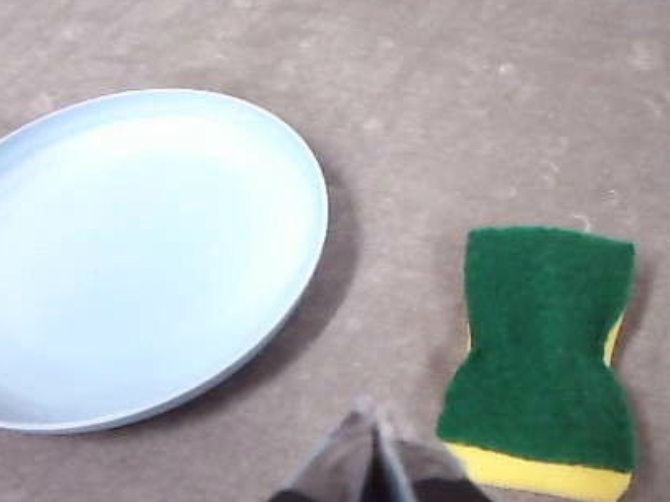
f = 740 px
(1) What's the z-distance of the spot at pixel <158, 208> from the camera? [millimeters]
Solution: 382 mm
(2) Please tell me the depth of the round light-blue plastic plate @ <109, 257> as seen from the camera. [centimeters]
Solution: 37 cm
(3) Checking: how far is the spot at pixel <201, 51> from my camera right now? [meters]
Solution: 0.47 m
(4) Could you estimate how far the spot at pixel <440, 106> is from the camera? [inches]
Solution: 16 in
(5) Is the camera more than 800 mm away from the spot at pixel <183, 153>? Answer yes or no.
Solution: No
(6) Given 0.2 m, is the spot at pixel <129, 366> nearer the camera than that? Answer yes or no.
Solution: No
